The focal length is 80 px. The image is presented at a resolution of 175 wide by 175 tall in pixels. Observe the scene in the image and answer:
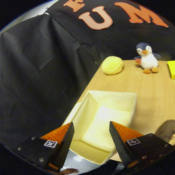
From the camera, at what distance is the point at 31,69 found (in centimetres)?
57.4

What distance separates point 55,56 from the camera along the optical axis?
2.420ft

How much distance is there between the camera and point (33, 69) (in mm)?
592

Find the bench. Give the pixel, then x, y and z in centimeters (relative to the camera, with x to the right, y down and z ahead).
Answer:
(158, 102), at (33.7, 7.6, 26.3)

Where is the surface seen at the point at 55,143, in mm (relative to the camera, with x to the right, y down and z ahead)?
(-38, 72, 64)

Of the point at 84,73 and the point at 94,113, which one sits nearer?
the point at 94,113

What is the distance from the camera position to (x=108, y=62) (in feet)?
1.65

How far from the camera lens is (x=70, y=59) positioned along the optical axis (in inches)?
34.83

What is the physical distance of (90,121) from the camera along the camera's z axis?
0.33 m

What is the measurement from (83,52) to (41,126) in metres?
1.06

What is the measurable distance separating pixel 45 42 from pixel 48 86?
54.8 centimetres

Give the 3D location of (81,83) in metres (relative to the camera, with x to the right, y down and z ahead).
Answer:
(-0.078, -0.067, 1.080)

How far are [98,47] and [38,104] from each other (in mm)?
966

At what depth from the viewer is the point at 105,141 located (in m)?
0.26

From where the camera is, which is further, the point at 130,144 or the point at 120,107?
the point at 120,107

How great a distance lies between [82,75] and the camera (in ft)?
3.40

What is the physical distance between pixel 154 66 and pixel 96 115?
18.93 inches

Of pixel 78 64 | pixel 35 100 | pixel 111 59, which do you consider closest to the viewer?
pixel 111 59
